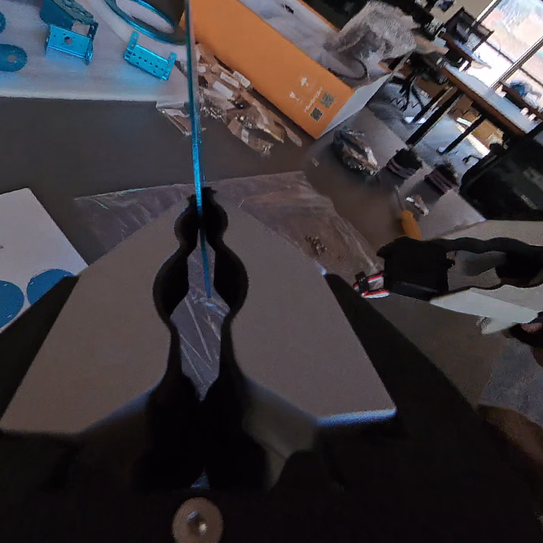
- Range to the servo @ 409,268?
- 12.9 inches
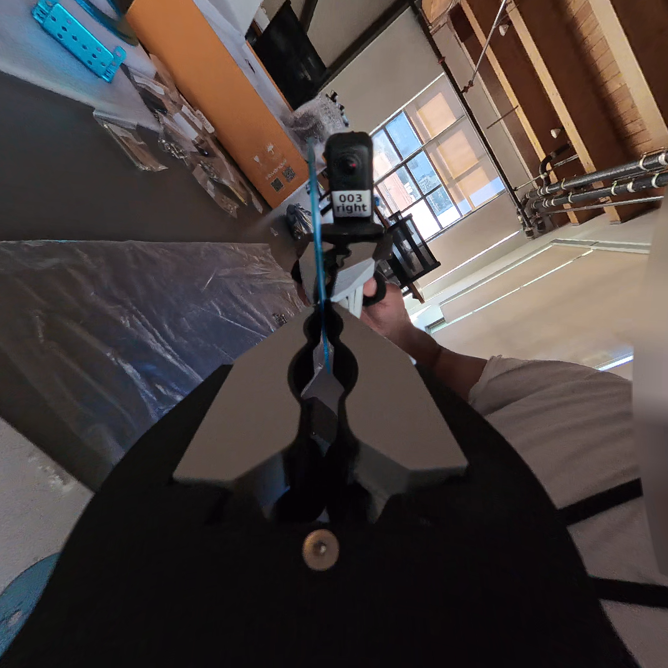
- Range to the spot at 522,75?
- 175.9 inches
